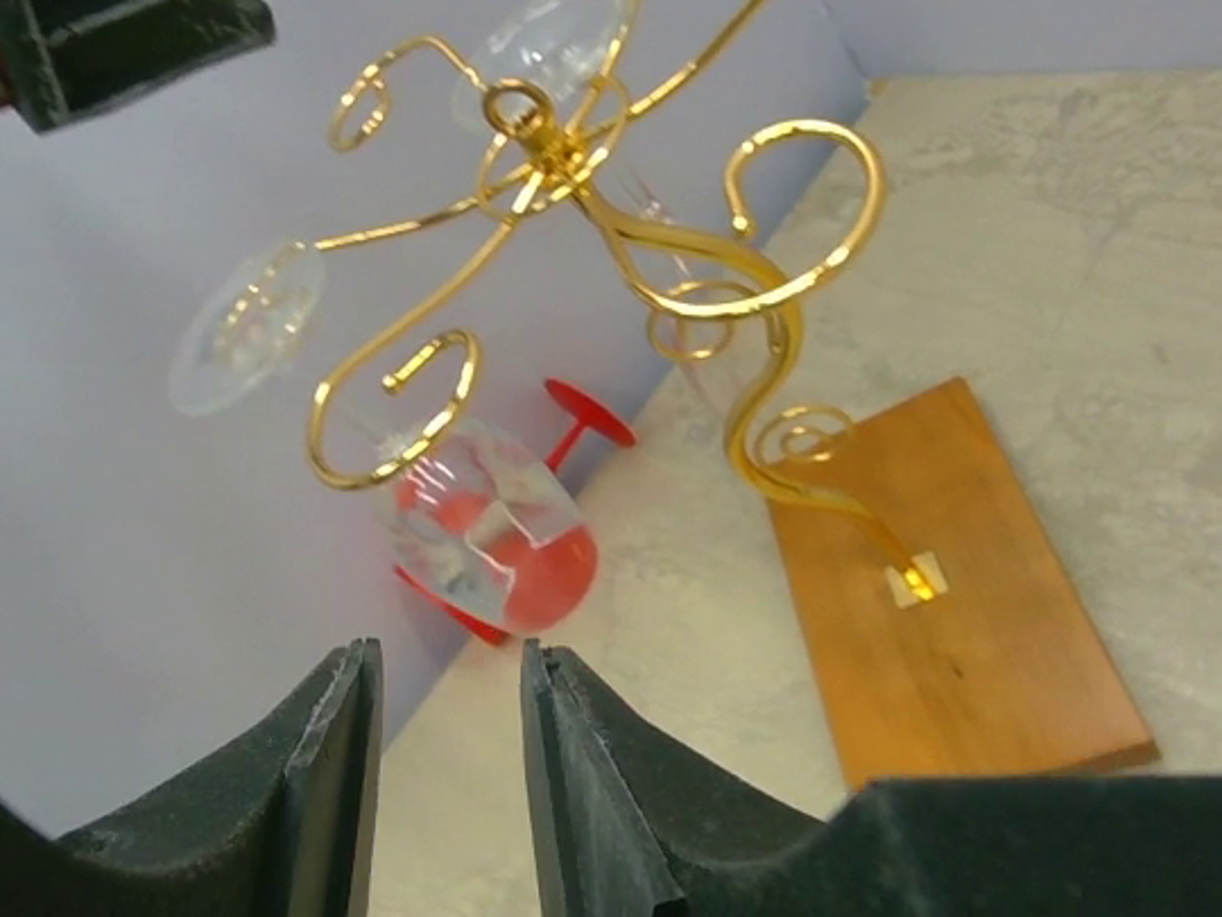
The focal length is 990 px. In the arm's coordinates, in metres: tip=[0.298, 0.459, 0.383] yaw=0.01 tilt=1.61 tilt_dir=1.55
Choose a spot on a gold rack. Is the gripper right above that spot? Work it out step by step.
Gold rack: pixel (564, 148)
Going straight down, the gripper lands: below the picture
Error right in the picture ≈ 0.015 m
Error up in the picture ≈ 0.188 m
Picture right, in the arm's axes = (cos(yaw), sin(yaw)) = (cos(0.01), sin(0.01)) = (1.000, 0.010)
Picture up, in the arm's axes = (-sin(yaw), cos(yaw)) = (-0.010, 1.000)
Move = error right × picture right + error up × picture up = 0.015 × (1.000, 0.010) + 0.188 × (-0.010, 1.000) = (0.013, 0.188) m
Goal = tip + move = (0.298, 0.459) + (0.013, 0.188) = (0.311, 0.647) m
Distance to move = √(0.013² + 0.188²) = 0.188 m
Lined up (within 0.02 m)? 0.188 ≥ 0.02, so no
